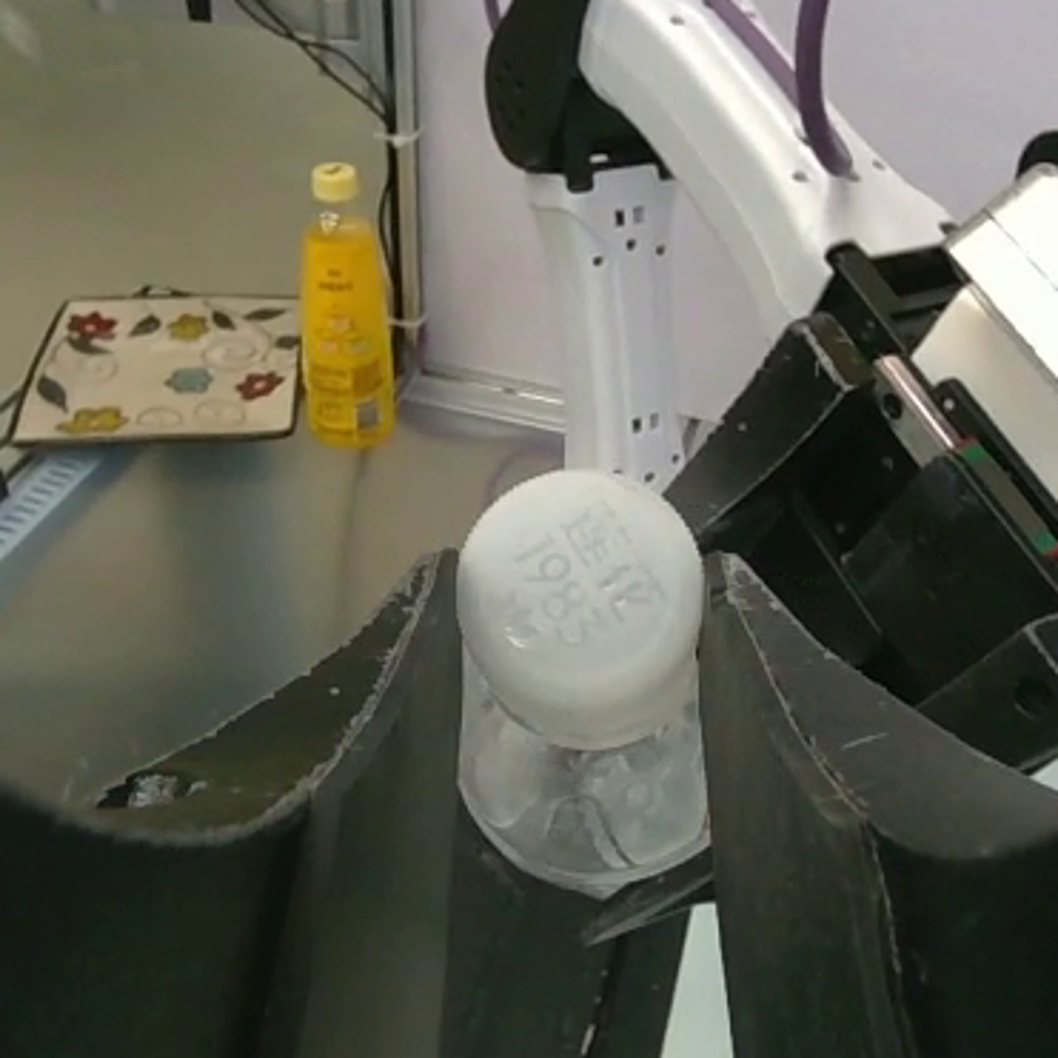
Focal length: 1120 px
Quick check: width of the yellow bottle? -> Probably around 6.1 cm.
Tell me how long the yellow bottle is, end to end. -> That's around 22.1 cm.
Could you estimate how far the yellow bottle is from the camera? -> Approximately 86.2 cm.
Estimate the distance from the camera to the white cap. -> 14.2 cm or so.
